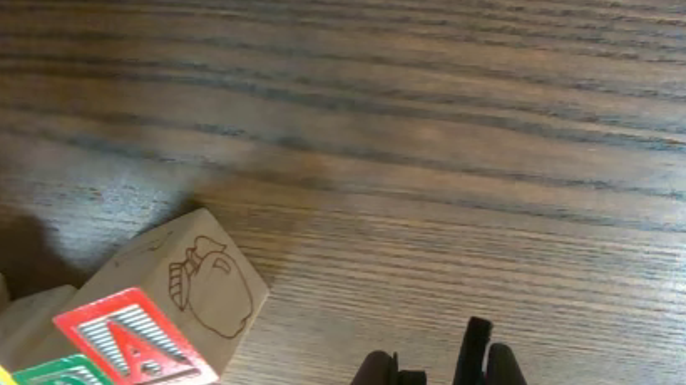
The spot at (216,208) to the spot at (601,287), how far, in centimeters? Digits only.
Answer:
9.6
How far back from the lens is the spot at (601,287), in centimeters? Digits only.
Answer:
12.3
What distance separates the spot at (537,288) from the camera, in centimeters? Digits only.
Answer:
12.8
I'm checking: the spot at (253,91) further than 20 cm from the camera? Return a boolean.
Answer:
false
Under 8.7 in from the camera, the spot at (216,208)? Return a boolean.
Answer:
true
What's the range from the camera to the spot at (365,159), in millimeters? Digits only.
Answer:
122
